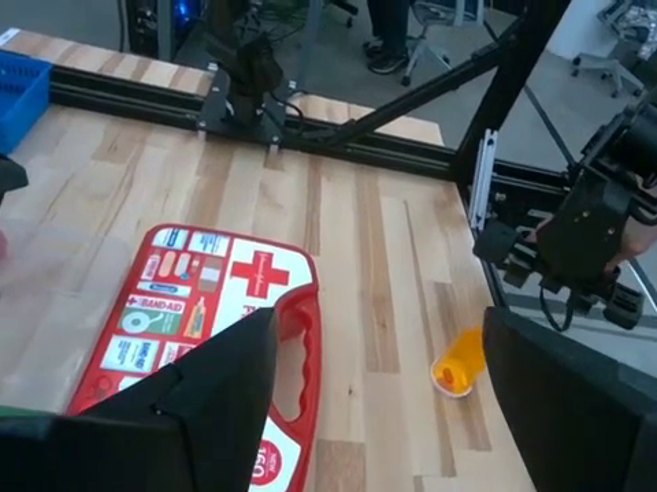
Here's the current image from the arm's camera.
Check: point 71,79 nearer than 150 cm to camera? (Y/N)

Y

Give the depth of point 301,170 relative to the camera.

I'd say 67.3 cm.

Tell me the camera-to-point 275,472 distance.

Depth: 29.6 cm.

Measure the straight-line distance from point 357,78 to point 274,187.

About 239.6 cm apart.

